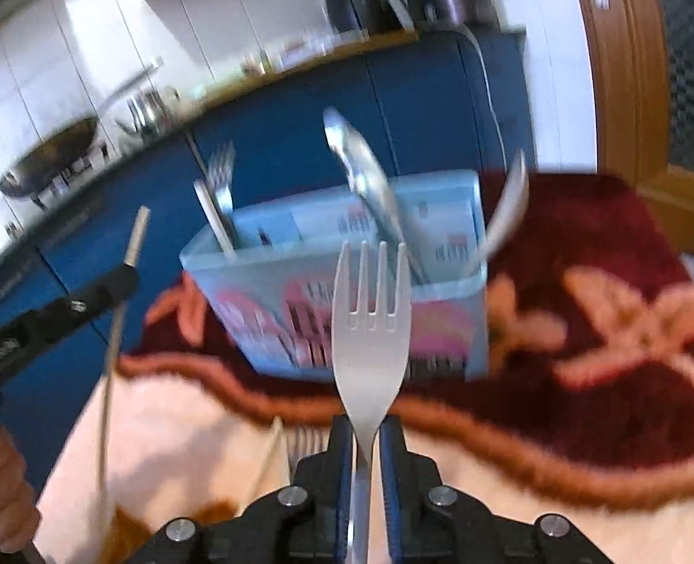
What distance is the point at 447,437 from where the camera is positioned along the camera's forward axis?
18.3cm

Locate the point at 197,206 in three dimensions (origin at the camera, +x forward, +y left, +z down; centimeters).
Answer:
(71.4, 31.1, -16.5)

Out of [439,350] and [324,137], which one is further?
[324,137]

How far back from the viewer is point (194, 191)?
0.698m

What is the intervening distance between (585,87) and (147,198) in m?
1.413

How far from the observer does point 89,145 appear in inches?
27.69

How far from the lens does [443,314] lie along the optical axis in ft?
0.626

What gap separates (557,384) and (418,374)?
88 mm

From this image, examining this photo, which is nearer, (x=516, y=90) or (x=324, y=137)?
(x=324, y=137)

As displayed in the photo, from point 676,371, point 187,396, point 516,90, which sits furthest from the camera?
point 516,90

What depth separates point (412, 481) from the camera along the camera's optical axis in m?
0.078

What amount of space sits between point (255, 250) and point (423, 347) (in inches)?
5.89

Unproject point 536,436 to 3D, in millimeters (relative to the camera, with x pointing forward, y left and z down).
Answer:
(164, -102, 80)

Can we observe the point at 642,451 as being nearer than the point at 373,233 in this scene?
Yes

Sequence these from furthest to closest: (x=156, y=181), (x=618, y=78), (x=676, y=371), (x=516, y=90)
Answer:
(x=516, y=90) → (x=618, y=78) → (x=156, y=181) → (x=676, y=371)

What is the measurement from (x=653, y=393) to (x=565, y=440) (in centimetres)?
6.5

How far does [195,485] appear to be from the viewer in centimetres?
20.5

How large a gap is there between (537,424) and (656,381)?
8.3cm

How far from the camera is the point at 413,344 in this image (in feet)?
0.686

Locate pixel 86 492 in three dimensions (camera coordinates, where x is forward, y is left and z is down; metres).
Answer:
(0.223, 0.237, 0.174)

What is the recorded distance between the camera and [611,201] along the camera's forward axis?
0.314 metres

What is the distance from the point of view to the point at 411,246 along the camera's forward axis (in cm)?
23.3

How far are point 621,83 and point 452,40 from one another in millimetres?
568
